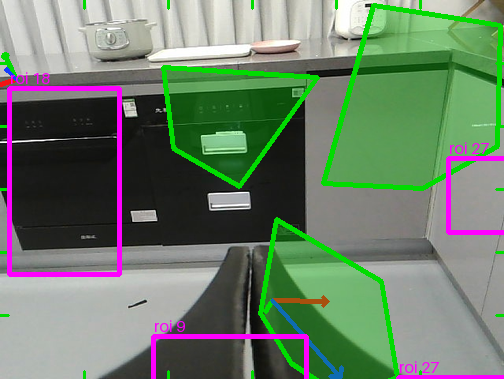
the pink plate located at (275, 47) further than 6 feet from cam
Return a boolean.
false

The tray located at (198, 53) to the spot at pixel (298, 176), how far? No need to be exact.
2 feet

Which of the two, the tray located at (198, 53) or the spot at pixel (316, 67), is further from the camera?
the tray located at (198, 53)

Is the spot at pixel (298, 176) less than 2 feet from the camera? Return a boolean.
false

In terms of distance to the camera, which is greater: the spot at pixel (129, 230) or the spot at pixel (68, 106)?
the spot at pixel (129, 230)

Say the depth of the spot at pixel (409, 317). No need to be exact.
4 feet

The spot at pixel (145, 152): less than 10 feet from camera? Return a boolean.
true

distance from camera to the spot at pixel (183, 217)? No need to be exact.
5 feet

